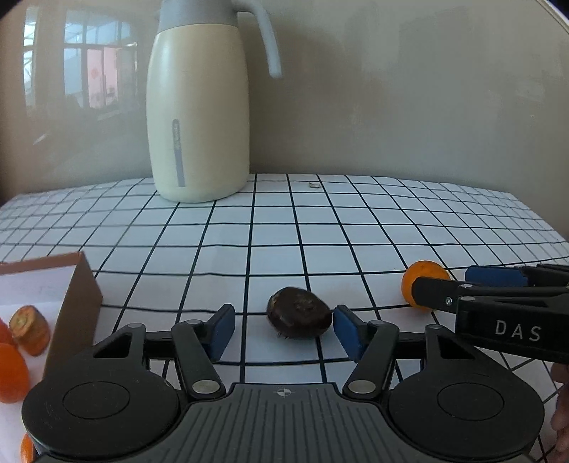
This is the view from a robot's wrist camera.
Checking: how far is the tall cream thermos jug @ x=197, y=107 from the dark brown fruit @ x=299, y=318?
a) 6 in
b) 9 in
b
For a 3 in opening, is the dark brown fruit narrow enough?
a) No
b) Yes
b
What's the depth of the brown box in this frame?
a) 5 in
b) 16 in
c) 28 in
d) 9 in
a
